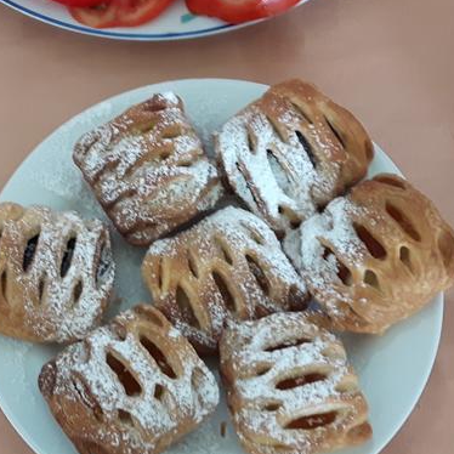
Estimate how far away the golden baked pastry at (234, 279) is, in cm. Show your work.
Opposite edges: (154, 304), (280, 241)
Actual span ≈ 6.8 cm
Apparent span = sqrt((280 - 154)^2 + (304 - 241)^2) = 141 px
Focal length ≈ 870 px
Depth = focal length * actual span / apparent span = 870 * 6.8 / 141 = 42.0 cm
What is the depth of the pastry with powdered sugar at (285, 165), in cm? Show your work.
Opposite edges: (240, 200), (351, 112)
Actual span ≈ 7.1 cm
Apparent span = sqrt((351 - 240)^2 + (200 - 112)^2) = 142 px
Depth = focal length * actual span / apparent span = 870 * 7.1 / 142 = 43.5 cm
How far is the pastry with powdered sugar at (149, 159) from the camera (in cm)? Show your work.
Opposite edges: (118, 115), (184, 226)
Actual span ≈ 6.5 cm
Apparent span = sqrt((184 - 118)^2 + (226 - 115)^2) = 129 px
Depth = focal length * actual span / apparent span = 870 * 6.5 / 129 = 43.8 cm
